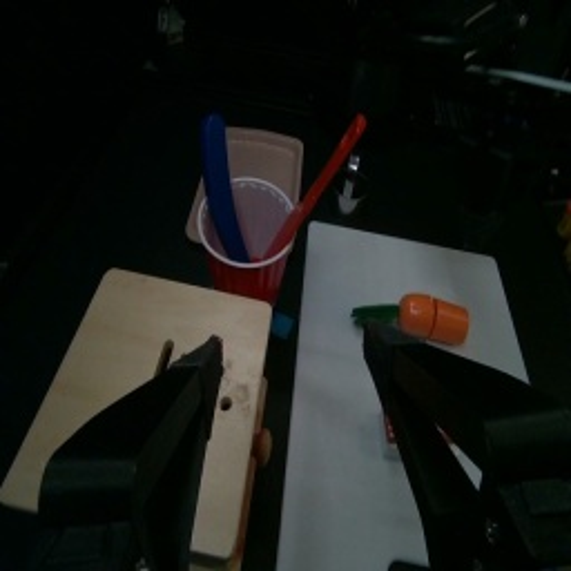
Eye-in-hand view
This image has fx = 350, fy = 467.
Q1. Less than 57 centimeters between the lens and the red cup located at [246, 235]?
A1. Yep.

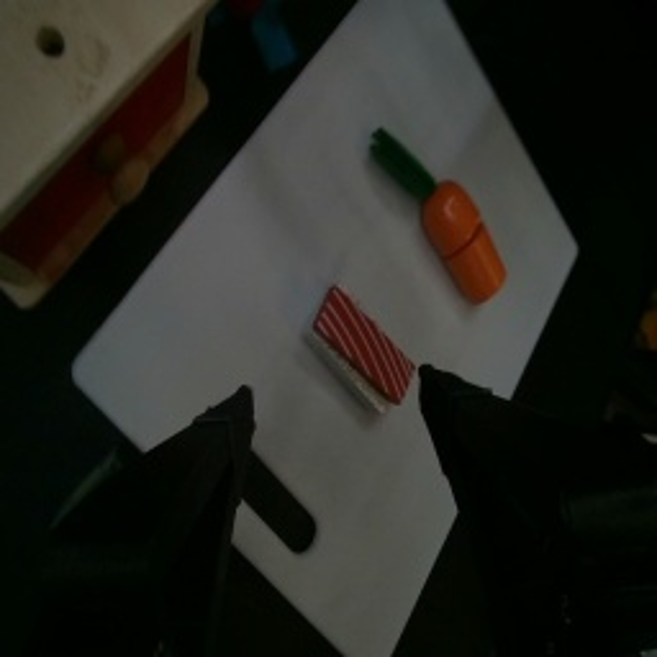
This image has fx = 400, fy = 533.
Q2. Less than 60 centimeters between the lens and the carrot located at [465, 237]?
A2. Yep.

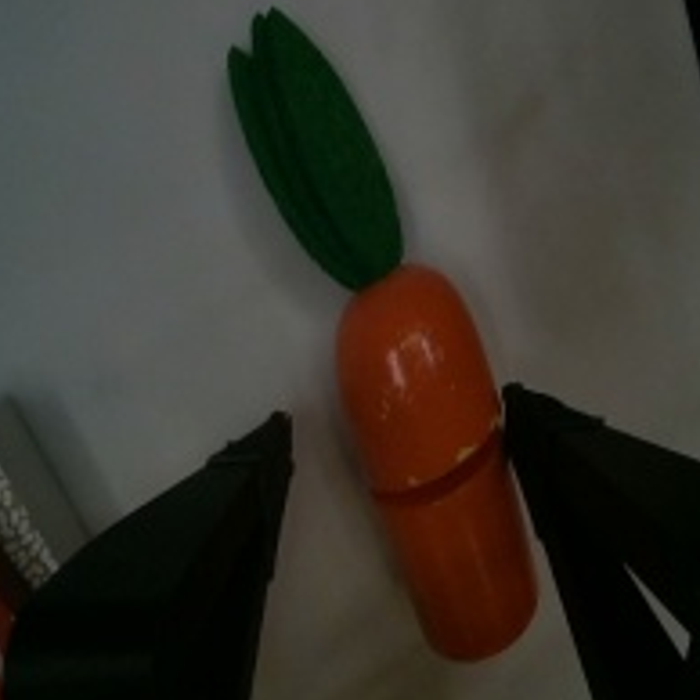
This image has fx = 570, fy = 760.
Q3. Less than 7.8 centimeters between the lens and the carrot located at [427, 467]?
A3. Nope.

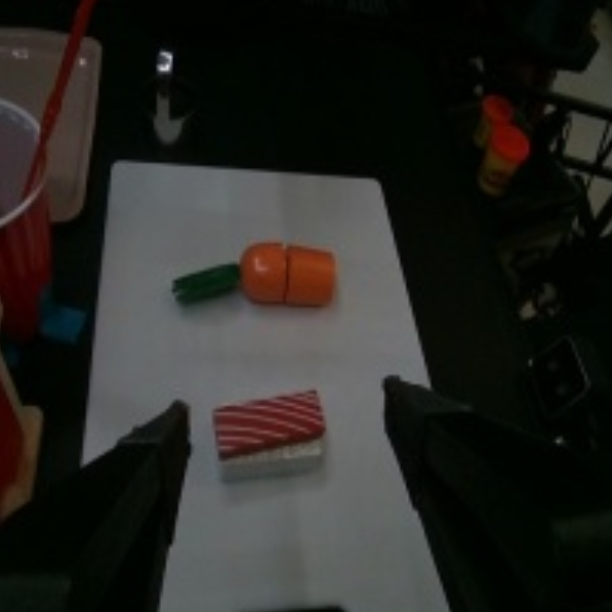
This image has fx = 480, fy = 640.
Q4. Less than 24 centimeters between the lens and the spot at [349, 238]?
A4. Nope.

